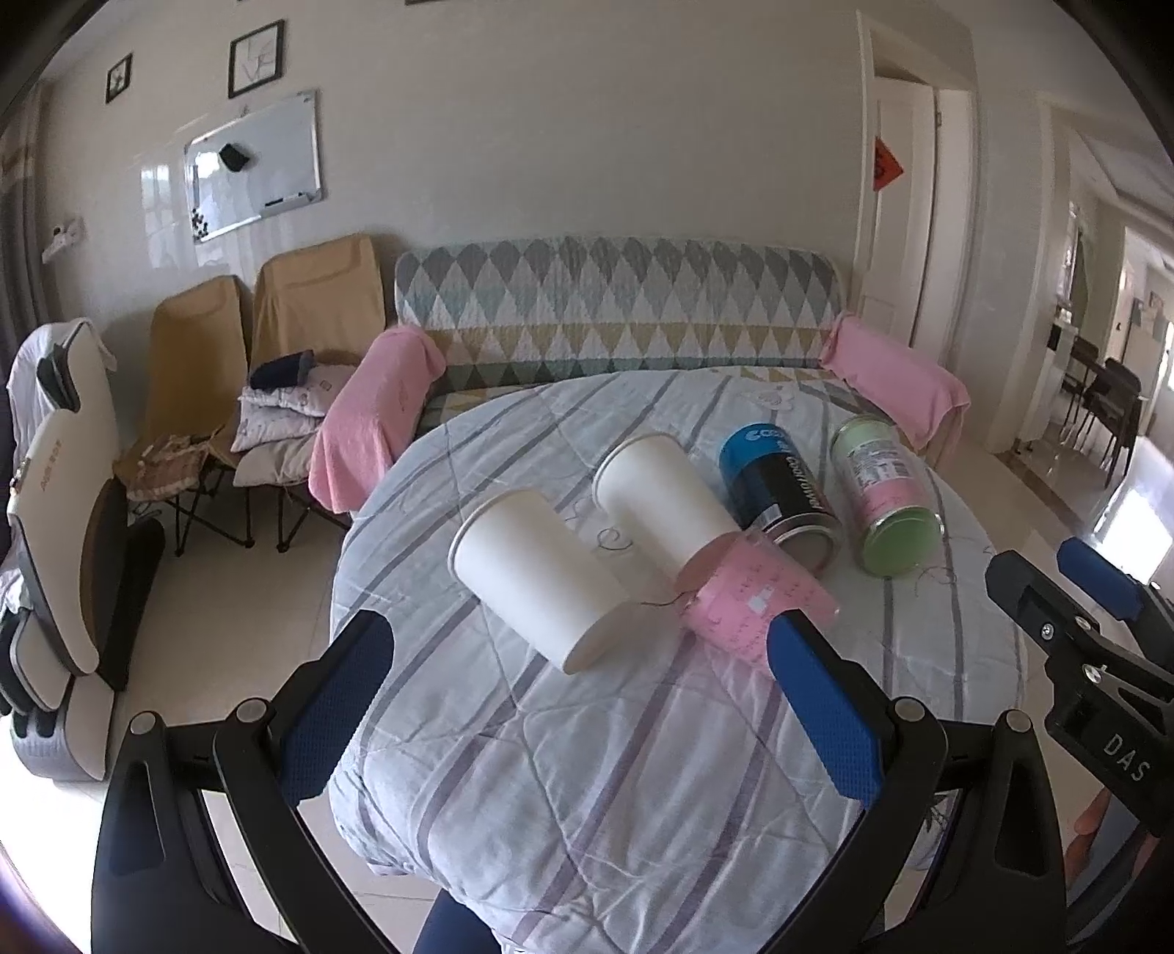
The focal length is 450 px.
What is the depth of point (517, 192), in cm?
124.1
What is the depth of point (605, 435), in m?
0.423
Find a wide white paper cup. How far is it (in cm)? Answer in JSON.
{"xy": [515, 551], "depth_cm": 22.5}
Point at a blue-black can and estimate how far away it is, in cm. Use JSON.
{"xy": [776, 498], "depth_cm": 26.0}
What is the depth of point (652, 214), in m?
1.345
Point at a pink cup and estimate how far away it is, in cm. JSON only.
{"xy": [756, 581], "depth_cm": 20.7}
